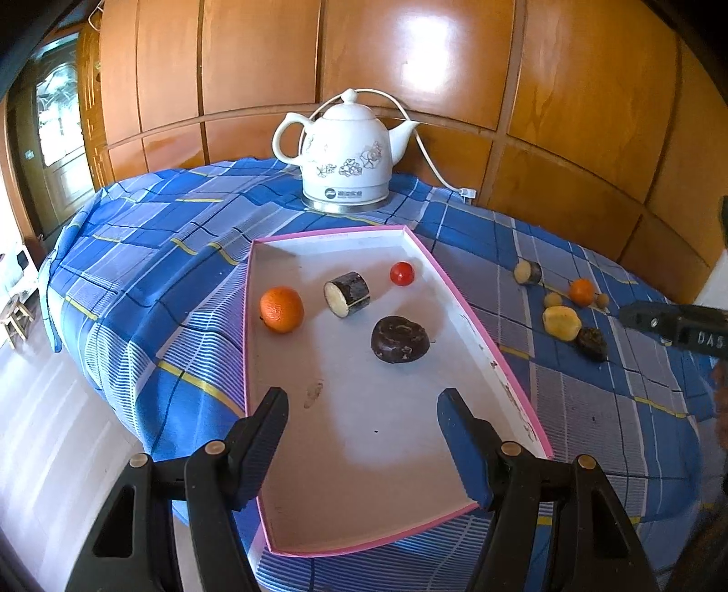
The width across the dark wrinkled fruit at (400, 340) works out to 4.5 cm.
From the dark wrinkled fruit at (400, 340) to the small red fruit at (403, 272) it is 9.7 cm.
